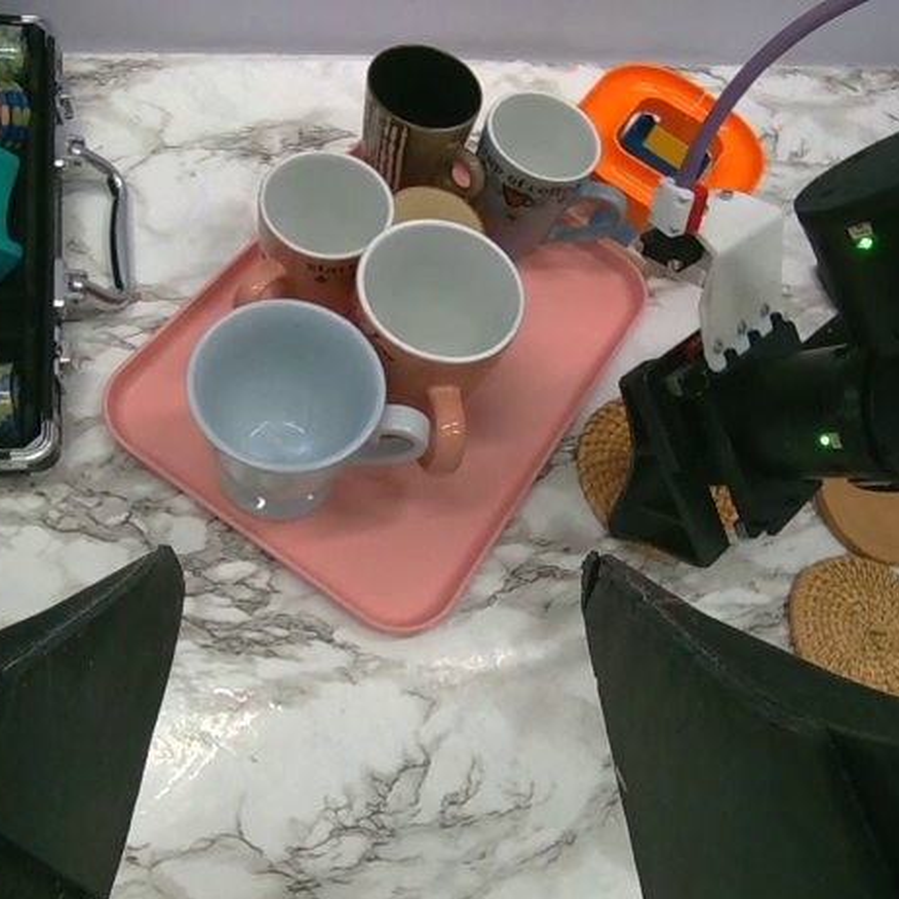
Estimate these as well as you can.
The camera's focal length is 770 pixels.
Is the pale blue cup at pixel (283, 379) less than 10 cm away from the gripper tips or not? No.
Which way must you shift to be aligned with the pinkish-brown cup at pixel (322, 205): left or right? Left.
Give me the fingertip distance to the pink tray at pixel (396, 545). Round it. Approximately 27 cm.
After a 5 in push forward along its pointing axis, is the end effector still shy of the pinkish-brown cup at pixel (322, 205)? Yes.
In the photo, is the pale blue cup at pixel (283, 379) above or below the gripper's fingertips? Above.
